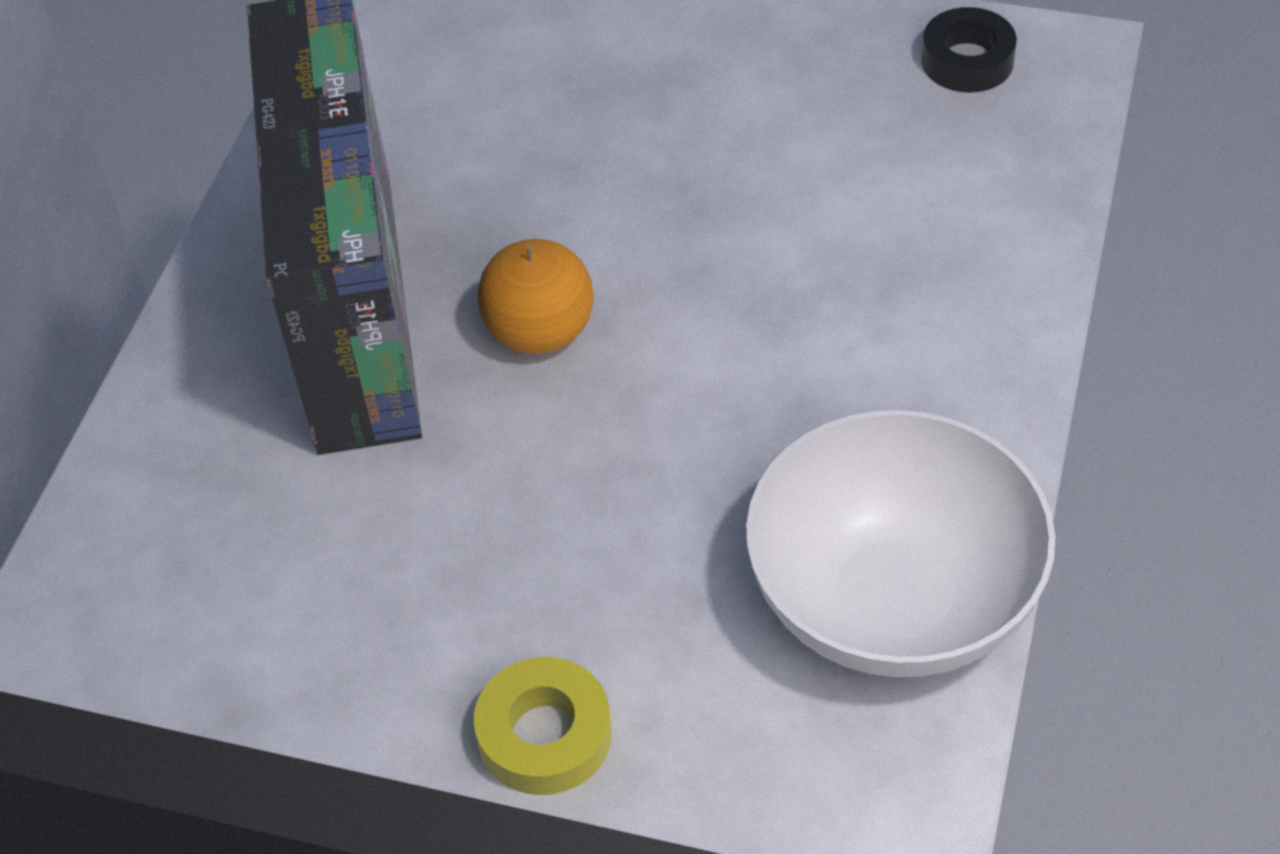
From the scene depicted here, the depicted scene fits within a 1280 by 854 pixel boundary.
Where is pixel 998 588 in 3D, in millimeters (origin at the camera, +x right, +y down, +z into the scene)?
(179, 80, 1023)

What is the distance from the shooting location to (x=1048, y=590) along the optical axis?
185.4cm

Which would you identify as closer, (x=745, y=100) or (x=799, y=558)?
(x=799, y=558)

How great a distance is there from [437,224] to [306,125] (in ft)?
0.541

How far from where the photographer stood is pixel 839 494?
41.63 inches

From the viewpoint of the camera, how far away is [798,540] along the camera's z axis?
104.4 centimetres

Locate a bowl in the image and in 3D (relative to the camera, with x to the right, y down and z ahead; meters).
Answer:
(900,542), at (0.134, 0.059, 1.055)

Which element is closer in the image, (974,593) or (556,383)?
(974,593)

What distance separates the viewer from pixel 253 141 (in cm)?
126.6

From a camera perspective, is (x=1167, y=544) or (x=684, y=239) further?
(x=1167, y=544)

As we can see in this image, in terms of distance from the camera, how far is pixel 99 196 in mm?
1713

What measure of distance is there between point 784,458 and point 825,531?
0.051 m

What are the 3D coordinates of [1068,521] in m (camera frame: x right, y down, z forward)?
(0.396, 0.087, 1.899)

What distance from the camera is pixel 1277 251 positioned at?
2089 mm

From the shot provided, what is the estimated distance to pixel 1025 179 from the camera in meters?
1.213

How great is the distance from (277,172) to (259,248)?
174 mm

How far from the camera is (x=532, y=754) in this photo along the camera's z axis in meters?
0.973

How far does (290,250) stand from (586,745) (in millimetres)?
282
